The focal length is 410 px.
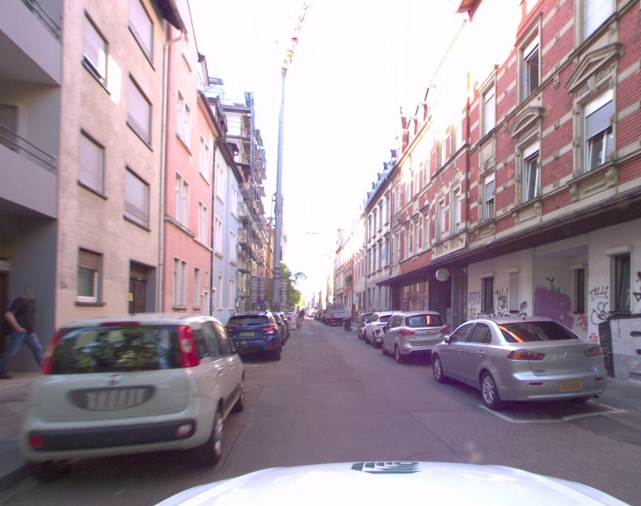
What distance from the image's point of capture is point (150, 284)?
51.4ft

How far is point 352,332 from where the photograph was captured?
31.2m

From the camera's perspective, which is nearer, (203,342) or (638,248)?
(203,342)

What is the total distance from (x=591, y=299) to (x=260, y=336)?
9.14m

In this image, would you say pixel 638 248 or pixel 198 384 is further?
pixel 638 248

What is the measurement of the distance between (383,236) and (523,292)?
74.5 feet

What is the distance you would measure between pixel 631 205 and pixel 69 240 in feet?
38.4

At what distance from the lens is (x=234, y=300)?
3187 cm

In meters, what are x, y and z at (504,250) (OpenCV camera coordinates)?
(5.98, -0.10, 12.64)

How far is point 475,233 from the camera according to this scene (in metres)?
15.8

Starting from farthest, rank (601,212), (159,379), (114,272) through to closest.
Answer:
1. (114,272)
2. (601,212)
3. (159,379)

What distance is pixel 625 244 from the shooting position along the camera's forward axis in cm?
800

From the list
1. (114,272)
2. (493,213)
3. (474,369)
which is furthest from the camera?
(493,213)

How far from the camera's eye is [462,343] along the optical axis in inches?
292

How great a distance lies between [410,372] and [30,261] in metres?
8.80

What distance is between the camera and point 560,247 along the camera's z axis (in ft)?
34.6

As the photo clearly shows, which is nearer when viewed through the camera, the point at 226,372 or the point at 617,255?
the point at 226,372

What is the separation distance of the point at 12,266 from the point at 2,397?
11.3ft

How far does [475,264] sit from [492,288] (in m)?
1.54

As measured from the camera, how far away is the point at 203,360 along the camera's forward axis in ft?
13.8

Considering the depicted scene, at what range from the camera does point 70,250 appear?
401 inches

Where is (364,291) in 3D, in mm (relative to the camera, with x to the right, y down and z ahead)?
(5021, 4307, 45212)

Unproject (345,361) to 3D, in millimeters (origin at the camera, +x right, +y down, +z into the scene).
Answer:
(812, 3270, 12135)
